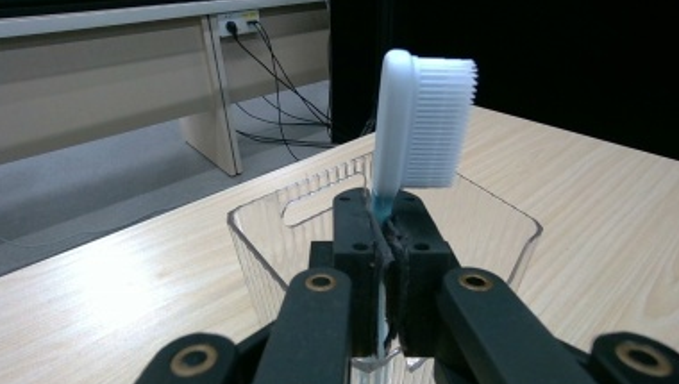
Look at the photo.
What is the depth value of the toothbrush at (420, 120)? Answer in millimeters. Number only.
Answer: 88
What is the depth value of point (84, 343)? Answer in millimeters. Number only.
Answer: 243
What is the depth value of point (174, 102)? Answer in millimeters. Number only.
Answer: 1194
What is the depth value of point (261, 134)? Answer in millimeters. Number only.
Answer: 1638
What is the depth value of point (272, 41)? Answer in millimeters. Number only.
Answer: 1313
